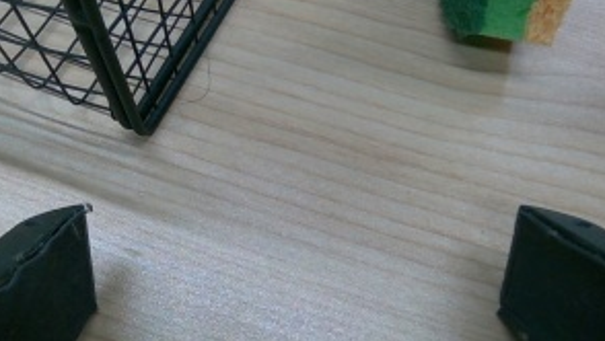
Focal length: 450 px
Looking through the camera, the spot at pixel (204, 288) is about 0.097 m away.
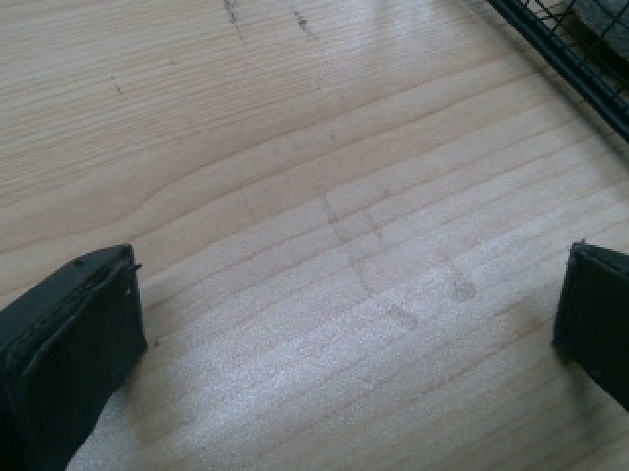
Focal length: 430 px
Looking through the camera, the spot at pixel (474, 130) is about 0.125 m away.
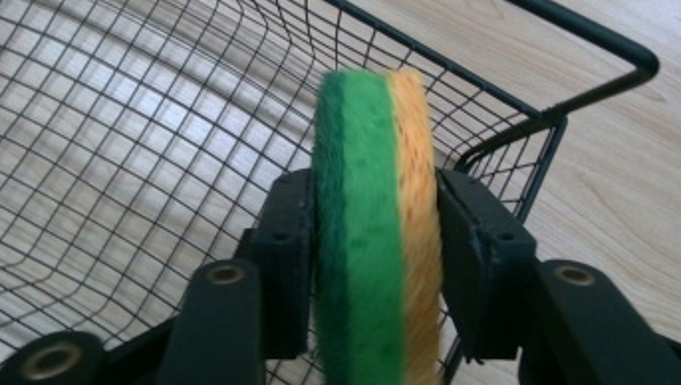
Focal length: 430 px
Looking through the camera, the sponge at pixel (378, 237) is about 0.082 m away.
